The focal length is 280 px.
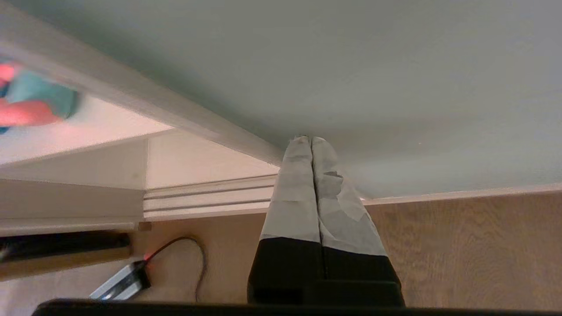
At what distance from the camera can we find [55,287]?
3.759ft

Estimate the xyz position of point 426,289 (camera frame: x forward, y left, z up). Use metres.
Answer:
(0.703, -0.363, -0.323)

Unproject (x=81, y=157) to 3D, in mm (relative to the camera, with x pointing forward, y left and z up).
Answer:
(746, 539, 9)

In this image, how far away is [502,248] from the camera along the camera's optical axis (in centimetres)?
66.8

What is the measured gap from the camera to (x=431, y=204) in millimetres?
736

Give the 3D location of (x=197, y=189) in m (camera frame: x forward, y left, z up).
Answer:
(0.913, 0.275, -0.094)

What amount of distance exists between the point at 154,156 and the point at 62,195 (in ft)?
1.003

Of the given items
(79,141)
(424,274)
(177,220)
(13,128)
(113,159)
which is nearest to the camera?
(79,141)

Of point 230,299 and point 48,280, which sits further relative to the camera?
point 48,280

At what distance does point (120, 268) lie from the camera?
1.049 meters

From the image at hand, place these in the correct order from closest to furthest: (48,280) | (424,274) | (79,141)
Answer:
1. (79,141)
2. (424,274)
3. (48,280)

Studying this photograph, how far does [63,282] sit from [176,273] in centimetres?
56.7

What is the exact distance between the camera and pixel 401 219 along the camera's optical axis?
2.483ft

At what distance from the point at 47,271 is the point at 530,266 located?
1240 millimetres

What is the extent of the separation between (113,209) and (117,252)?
21.9 cm

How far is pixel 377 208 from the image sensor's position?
2.562 feet

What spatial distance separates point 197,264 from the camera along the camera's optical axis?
940 mm

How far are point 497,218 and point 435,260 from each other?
0.181 metres

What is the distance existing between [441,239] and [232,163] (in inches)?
24.26

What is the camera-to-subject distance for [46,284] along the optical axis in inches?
46.03

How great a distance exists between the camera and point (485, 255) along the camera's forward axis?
2.220 feet

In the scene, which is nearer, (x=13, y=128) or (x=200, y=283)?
(x=13, y=128)
